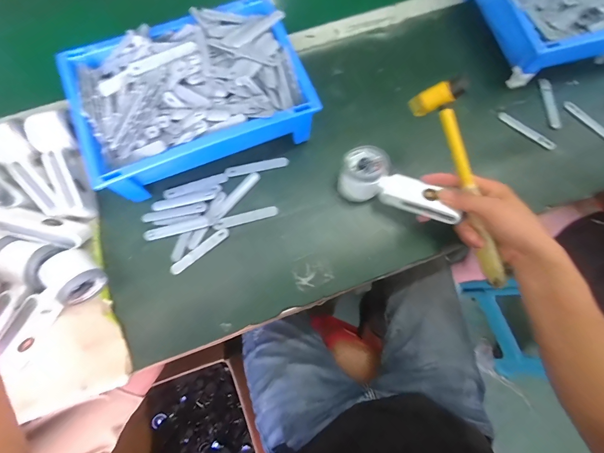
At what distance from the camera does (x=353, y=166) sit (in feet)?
1.371

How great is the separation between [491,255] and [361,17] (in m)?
0.463

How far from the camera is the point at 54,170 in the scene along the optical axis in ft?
1.405

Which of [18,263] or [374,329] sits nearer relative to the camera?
[18,263]

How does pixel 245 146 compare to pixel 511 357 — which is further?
pixel 511 357

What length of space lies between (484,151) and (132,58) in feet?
1.767

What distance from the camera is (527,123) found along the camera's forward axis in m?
0.500

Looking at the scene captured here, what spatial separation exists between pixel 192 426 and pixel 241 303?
0.712 m

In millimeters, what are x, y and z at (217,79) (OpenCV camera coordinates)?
(-114, -197, 411)

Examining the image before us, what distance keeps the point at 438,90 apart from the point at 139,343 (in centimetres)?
49.6

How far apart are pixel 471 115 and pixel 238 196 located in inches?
15.77

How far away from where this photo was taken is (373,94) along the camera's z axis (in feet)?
1.695

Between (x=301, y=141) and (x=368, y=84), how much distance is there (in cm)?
16.3

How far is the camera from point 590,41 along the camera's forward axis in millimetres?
450

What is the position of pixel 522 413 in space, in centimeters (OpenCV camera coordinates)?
(72.4, 61.4, 100.7)

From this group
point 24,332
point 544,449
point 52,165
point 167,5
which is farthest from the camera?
point 167,5

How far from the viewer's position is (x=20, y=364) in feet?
1.264

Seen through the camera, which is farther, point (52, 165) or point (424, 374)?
point (424, 374)

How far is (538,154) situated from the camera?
48.9cm

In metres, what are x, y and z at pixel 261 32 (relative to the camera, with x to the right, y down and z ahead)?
(-0.057, -0.278, 0.439)

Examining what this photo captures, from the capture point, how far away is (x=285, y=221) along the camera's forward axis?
455 millimetres

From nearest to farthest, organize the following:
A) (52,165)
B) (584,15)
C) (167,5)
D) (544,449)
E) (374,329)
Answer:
(52,165)
(584,15)
(374,329)
(544,449)
(167,5)

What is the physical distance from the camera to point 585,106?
512 mm
